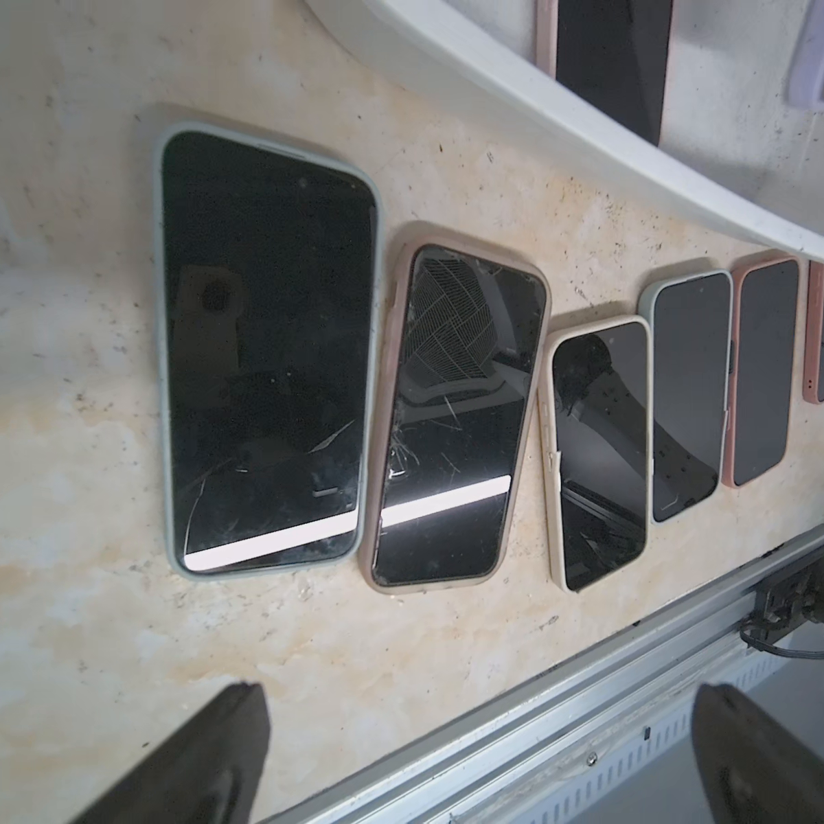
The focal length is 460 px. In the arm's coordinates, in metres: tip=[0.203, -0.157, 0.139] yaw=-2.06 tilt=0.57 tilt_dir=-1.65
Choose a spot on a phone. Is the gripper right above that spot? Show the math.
Phone: at (268, 221)
Where the gripper would land: (320, 495)
Gap right in the image ≈ -0.011 m
Gap up in the image ≈ 0.099 m
Image right, in the arm's axes = (cos(yaw), sin(yaw)) = (cos(-2.06), sin(-2.06)) = (-0.470, -0.883)
Image up, in the arm's axes = (-sin(yaw), cos(yaw)) = (0.883, -0.470)
Move = gap right × image right + gap up × image up = -0.011 × (-0.470, -0.883) + 0.099 × (0.883, -0.470) = (0.093, -0.037) m
Target = tip + move = (0.203, -0.157) + (0.093, -0.037) = (0.296, -0.194) m
Distance to move = √(0.093² + (-0.037)²) = 0.100 m
Lined up (within 0.02 m)? 0.100 ≥ 0.02, so no
